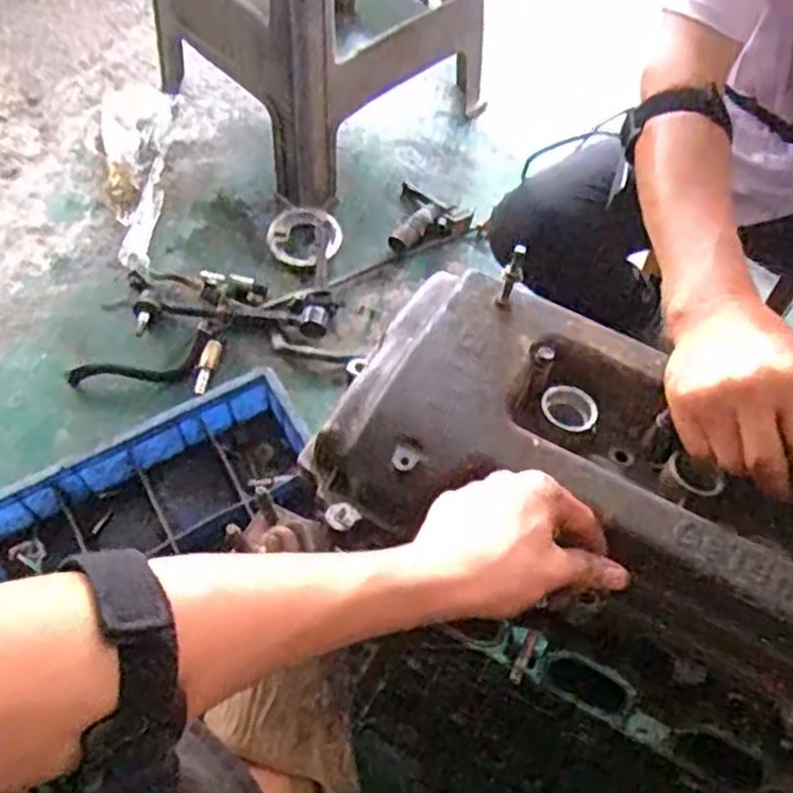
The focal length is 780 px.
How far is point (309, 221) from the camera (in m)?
1.284
